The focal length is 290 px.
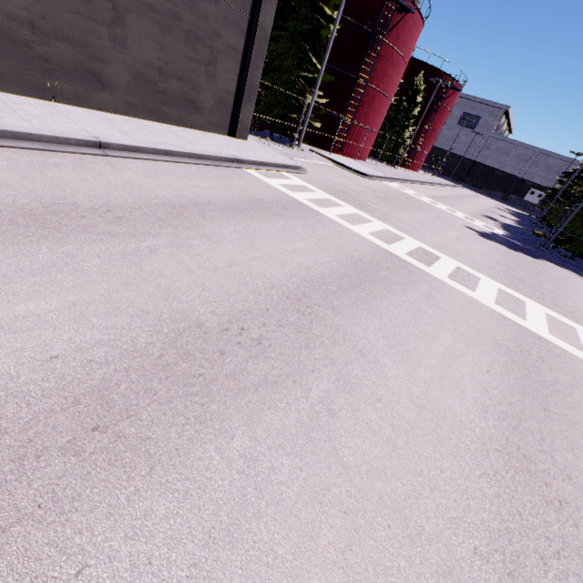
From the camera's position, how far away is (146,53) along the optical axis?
1088cm

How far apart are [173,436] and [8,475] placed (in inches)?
42.6

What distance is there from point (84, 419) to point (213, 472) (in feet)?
3.90

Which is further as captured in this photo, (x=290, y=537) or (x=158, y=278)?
(x=158, y=278)

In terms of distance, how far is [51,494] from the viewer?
2031mm

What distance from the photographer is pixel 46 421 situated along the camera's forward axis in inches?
93.7

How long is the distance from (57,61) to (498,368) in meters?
14.8

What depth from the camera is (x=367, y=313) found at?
5.45m

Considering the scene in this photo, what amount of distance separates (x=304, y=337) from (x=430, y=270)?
6.12m

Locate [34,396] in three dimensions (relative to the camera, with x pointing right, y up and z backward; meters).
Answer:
(-2.21, -0.90, -2.50)

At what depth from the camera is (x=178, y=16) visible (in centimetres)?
1102

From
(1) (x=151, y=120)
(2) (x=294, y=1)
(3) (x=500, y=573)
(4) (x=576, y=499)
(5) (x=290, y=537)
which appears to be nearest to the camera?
(5) (x=290, y=537)

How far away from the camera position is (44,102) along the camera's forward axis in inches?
368

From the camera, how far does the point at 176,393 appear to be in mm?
2936

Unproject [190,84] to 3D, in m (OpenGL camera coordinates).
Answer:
(-4.37, 9.00, -12.66)

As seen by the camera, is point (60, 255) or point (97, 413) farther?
point (60, 255)

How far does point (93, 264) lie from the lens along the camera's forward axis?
163 inches

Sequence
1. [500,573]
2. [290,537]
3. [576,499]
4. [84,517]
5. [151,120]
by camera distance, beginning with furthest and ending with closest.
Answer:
1. [151,120]
2. [576,499]
3. [500,573]
4. [290,537]
5. [84,517]

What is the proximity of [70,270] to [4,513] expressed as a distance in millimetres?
2868

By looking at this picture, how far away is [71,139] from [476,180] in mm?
82159

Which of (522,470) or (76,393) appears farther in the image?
(522,470)

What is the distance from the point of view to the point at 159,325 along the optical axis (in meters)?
3.60

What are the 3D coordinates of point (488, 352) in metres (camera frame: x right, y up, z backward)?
(3.86, -1.20, -5.70)
